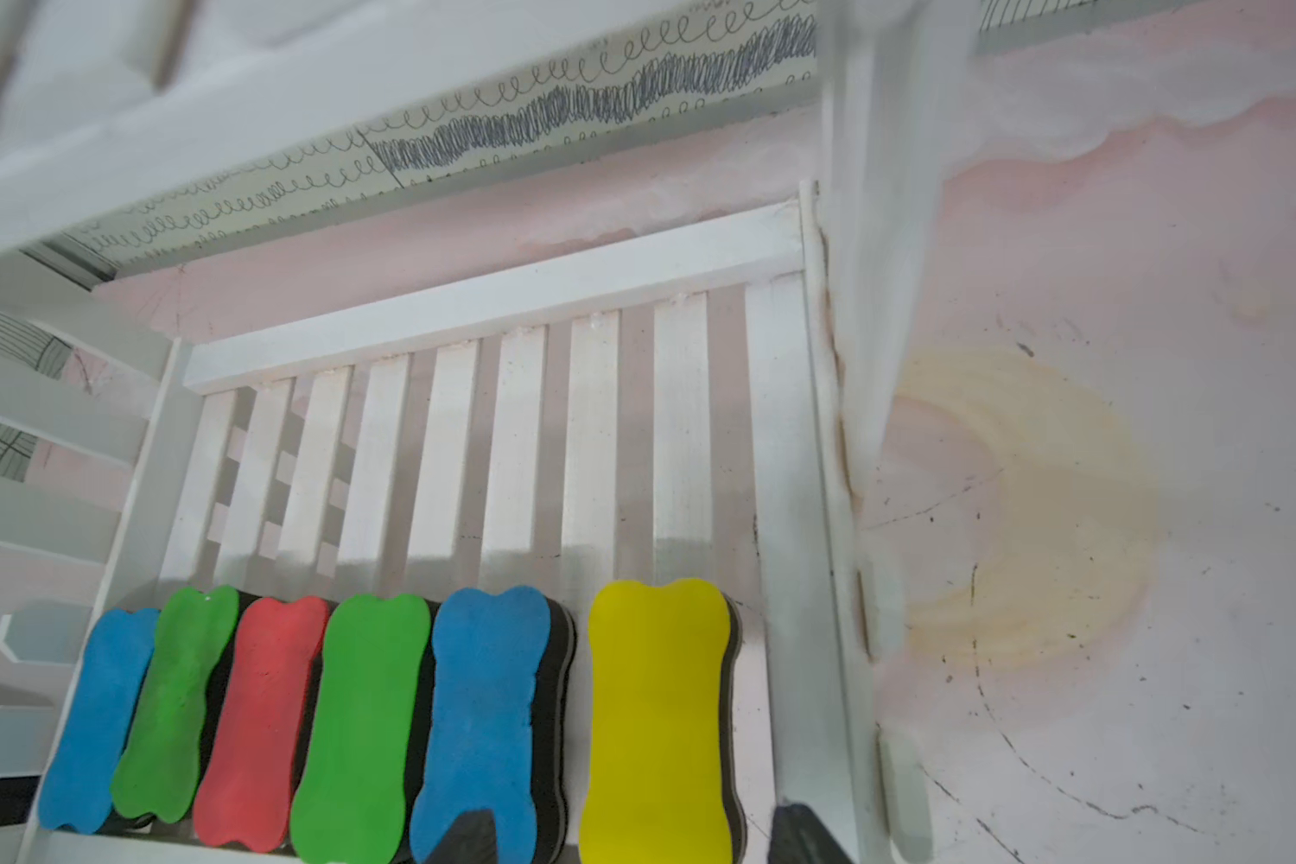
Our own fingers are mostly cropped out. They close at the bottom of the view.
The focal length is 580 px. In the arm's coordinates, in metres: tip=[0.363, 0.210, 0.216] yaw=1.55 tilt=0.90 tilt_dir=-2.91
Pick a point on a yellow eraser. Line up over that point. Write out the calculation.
Yellow eraser: at (657, 719)
Where the gripper would land: (689, 817)
Offset right in the image ~ -0.006 m
Offset up in the image ~ 0.021 m
Image right, in the arm's axes = (cos(yaw), sin(yaw)) = (cos(1.55), sin(1.55)) = (0.021, 1.000)
Image up, in the arm's axes = (-sin(yaw), cos(yaw)) = (-1.000, 0.021)
Move = offset right * image right + offset up * image up = -0.006 * (0.021, 1.000) + 0.021 * (-1.000, 0.021) = (-0.021, -0.006) m
New position = tip + move = (0.363, 0.210) + (-0.021, -0.006) = (0.342, 0.204) m
Length of the move = sqrt((-0.021)**2 + (-0.006)**2) = 0.022 m
Already lined up (within 0.02 m)? 0.022 >= 0.02, so no
